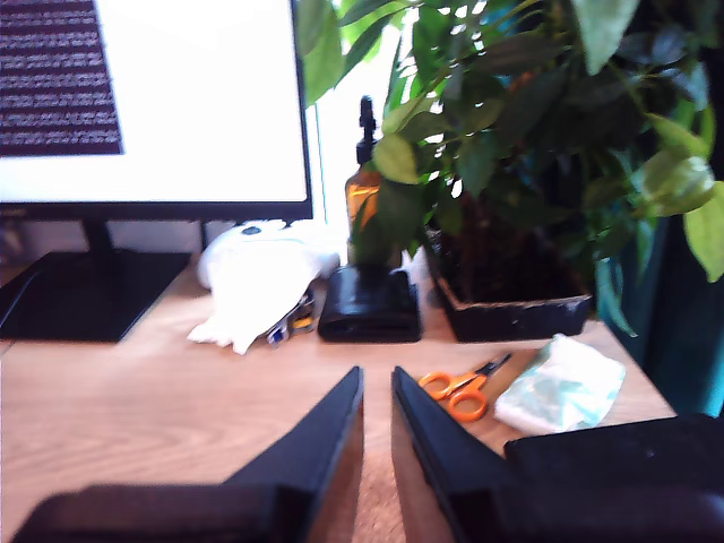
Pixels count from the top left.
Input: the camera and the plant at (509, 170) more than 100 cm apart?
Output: no
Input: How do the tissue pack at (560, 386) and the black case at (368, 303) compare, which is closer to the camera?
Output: the tissue pack
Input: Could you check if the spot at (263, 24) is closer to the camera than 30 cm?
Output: no
